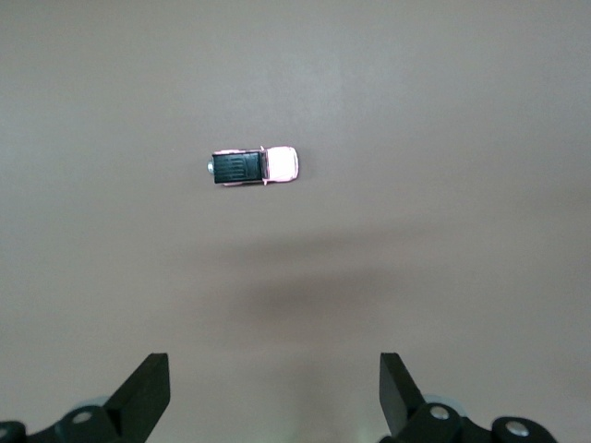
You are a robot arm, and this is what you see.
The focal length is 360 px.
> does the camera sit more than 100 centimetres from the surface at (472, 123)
no
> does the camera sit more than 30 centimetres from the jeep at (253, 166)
yes
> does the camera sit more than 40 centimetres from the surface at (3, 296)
yes
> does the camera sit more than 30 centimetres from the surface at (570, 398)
yes
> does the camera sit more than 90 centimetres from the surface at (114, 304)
no
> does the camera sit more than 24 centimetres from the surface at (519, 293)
yes
